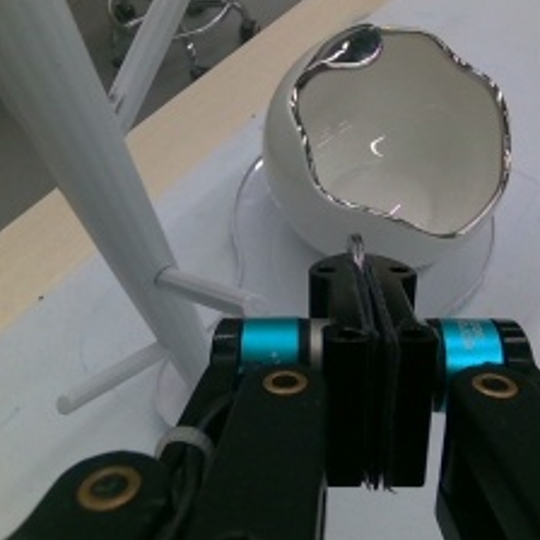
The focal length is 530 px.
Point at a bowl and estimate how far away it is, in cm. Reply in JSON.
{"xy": [386, 124], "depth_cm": 31.7}
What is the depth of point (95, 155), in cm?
11.9
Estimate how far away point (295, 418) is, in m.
0.065
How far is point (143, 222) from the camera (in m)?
0.146
